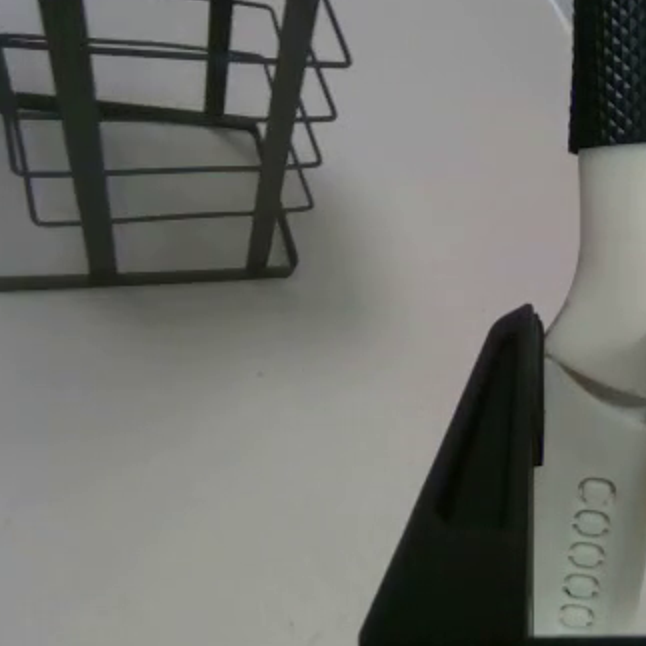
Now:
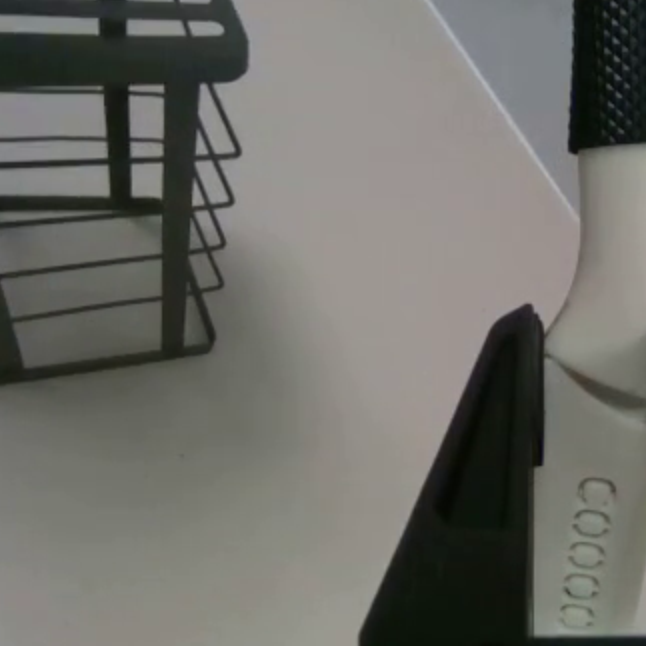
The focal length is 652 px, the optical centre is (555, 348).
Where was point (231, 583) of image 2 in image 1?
[301, 504]
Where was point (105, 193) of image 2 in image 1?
[199, 106]
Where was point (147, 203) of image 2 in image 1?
[234, 119]
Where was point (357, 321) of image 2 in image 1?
[436, 258]
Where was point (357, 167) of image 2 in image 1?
[445, 102]
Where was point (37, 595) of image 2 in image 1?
[120, 493]
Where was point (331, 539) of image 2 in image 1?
[399, 472]
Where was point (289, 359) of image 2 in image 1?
[368, 289]
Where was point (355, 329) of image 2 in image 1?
[434, 266]
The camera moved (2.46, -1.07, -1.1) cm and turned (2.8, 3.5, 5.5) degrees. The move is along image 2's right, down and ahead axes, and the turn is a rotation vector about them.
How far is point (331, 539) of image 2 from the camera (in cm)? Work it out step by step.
Match in image 1: (399, 472)
Lens distortion: small
Without the rotation = (399, 472) rotated by (-2.8, -3.5, -5.5) degrees = (369, 524)
Shift in x = 369 - 331 = 38 px
Pixels from centre = 369 - 555 = -186 px
Depth = (focal length * move right - pixels from centre * move ahead) / shift = (652 * 2.46 - (-186) * (-1.1)) / 38 = (1603.92 - 204.6) / 38 = 1399.32 / 38 = 36.8 cm
